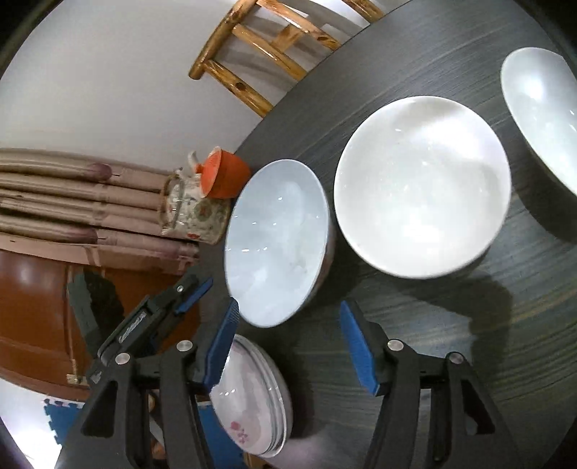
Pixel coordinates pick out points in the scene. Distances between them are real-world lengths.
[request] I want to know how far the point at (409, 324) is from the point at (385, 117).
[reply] 5.9 inches
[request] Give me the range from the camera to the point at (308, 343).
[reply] 8.4 inches
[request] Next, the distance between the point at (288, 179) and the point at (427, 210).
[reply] 5.0 inches
